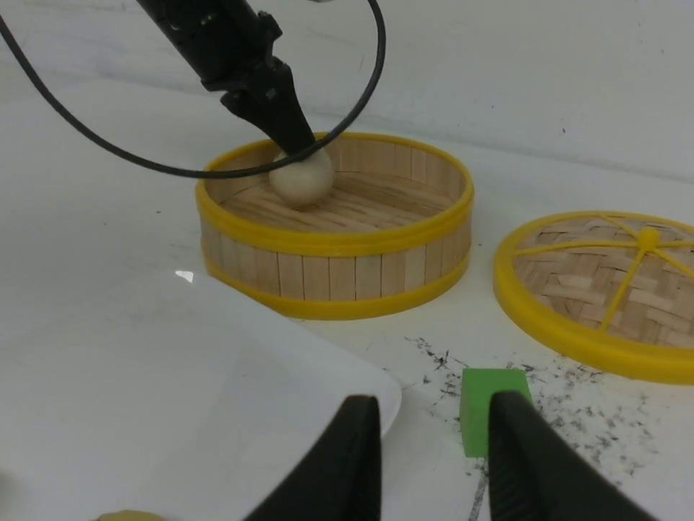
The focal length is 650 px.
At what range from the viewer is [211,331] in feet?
1.49

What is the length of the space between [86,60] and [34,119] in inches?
9.29

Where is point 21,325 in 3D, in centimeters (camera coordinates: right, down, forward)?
(-22.2, 4.5, 47.2)

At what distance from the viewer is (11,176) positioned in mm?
711

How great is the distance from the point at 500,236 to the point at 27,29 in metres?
0.91

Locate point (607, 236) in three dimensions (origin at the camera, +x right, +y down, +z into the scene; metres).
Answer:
(0.201, -0.019, 0.492)

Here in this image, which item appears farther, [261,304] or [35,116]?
[35,116]

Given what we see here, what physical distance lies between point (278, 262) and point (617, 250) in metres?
0.25

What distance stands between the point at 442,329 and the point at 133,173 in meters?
0.41

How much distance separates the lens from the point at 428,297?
486 mm

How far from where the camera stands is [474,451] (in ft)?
1.15

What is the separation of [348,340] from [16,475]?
203 mm

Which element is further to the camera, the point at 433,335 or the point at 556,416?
the point at 433,335

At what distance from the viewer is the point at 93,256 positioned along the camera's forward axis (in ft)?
1.82

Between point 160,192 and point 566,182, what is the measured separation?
1.364 ft

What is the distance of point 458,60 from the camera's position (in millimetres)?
753

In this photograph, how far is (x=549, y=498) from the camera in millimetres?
78

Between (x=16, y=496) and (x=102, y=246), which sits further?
(x=102, y=246)

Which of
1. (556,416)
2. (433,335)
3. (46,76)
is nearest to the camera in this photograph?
(556,416)

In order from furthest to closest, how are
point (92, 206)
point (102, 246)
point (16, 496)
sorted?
point (92, 206) → point (102, 246) → point (16, 496)

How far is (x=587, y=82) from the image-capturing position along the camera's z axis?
68.7 cm

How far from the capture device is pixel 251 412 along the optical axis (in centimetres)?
38.4

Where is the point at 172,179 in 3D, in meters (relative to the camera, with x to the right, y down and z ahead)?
(-0.178, -0.083, 0.695)
